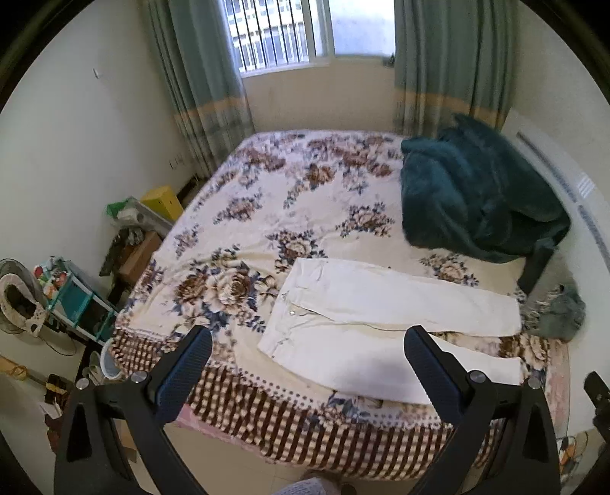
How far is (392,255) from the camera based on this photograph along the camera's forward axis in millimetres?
791

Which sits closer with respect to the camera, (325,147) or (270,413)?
(270,413)

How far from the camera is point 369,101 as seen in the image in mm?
1407

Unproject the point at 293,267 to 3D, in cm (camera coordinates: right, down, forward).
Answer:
(-3.7, 3.5, 79.5)

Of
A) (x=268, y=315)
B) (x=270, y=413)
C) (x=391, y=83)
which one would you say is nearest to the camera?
(x=270, y=413)

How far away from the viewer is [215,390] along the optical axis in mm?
558

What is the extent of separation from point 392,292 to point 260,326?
42.1 centimetres

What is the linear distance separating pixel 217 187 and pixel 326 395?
1198mm

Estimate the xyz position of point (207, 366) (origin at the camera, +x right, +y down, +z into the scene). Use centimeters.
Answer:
(-29.1, 32.6, 60.6)

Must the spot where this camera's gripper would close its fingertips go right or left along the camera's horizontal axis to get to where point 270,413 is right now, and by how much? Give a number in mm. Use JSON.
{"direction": "left", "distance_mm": 91}

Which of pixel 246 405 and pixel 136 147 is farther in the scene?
pixel 136 147

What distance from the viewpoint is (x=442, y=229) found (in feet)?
2.365

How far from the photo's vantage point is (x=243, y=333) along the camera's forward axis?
0.670m

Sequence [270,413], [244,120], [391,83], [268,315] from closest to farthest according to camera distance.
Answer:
[270,413] < [268,315] < [391,83] < [244,120]

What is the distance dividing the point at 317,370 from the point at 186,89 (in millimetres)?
2217

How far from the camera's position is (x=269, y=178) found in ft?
3.904

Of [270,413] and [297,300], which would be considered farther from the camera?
[297,300]

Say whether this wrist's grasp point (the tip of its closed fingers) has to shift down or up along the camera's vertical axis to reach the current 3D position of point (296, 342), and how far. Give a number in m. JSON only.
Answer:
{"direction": "down", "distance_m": 0.207}

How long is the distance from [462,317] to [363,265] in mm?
383

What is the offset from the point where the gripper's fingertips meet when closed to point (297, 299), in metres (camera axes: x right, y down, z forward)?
(-0.021, 0.095, 0.590)

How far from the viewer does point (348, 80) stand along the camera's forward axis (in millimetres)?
1333

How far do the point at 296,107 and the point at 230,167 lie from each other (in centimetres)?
79.3

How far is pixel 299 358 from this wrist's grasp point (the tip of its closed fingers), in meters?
0.537

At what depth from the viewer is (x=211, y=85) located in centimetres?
141.9

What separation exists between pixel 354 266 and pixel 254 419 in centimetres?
57.0

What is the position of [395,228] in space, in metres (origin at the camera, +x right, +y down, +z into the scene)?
(0.357, -0.115, 0.864)

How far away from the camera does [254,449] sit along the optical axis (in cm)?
46.4
